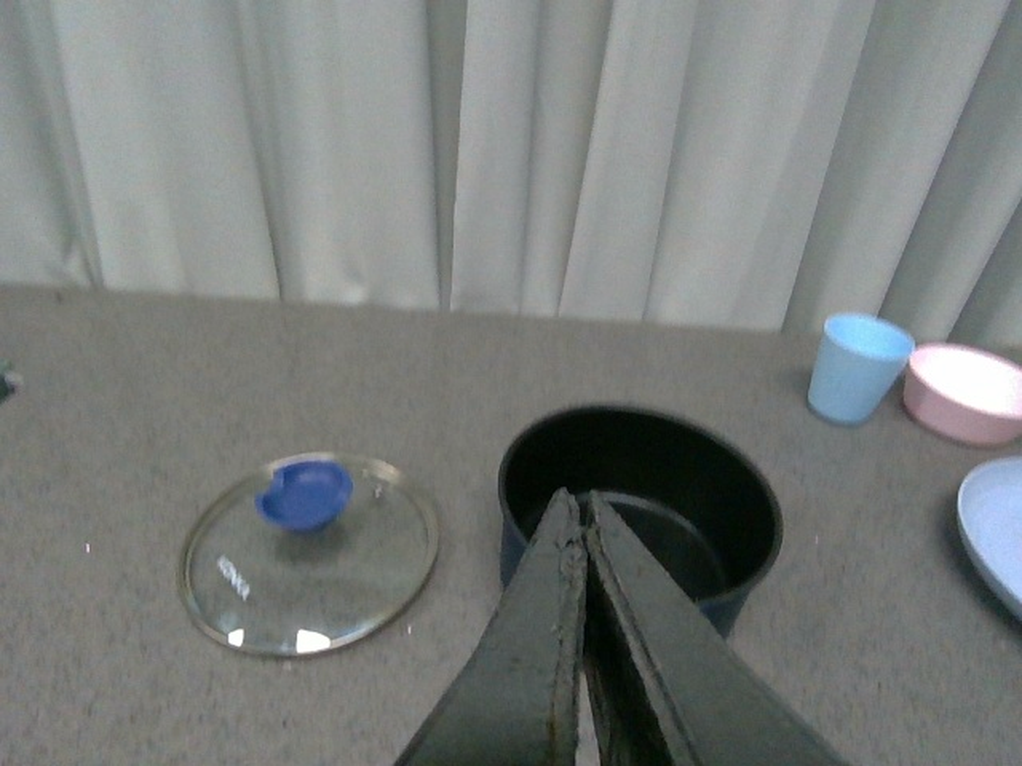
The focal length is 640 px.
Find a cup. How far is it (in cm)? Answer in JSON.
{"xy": [850, 359], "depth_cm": 56.2}
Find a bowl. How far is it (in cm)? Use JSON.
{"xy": [970, 415], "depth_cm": 56.7}
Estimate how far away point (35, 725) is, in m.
0.330
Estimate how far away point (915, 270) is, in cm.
72.0
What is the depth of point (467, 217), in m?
0.652
